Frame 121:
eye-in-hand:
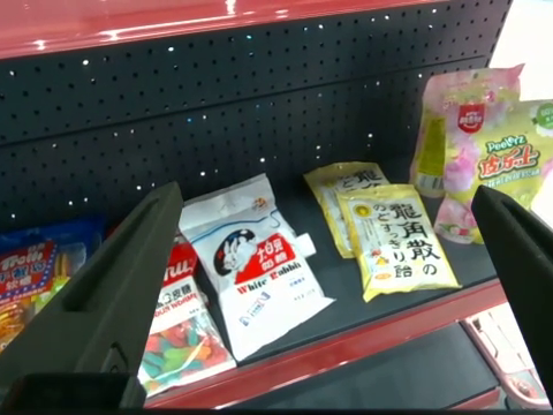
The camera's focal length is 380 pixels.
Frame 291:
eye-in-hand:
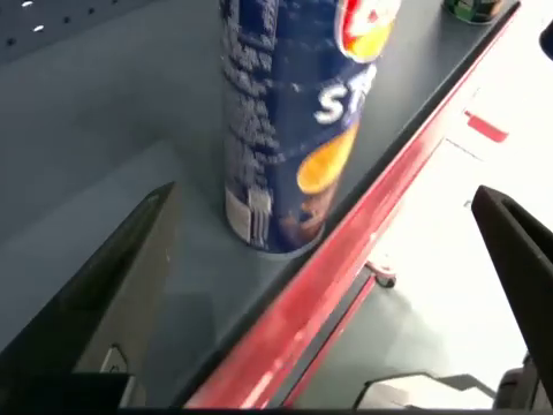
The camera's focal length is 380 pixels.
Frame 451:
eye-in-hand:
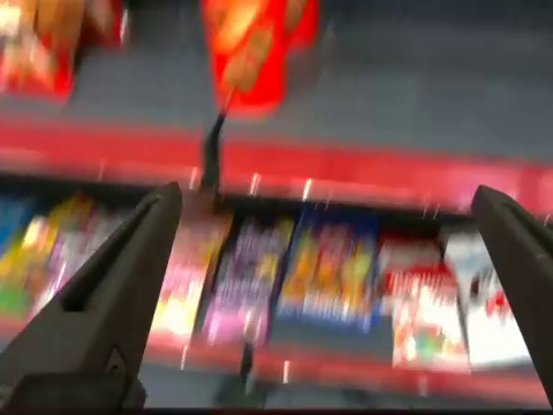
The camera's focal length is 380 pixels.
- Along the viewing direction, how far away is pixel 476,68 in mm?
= 408
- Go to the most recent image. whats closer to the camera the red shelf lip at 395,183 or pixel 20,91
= red shelf lip at 395,183
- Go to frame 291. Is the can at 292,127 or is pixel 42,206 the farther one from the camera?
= pixel 42,206
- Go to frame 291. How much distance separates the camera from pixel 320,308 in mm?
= 252
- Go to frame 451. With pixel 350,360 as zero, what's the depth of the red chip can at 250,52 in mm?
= -290
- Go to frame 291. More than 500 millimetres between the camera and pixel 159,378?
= nope
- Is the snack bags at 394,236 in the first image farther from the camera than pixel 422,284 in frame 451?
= nope
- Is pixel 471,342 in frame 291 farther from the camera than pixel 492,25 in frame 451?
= yep
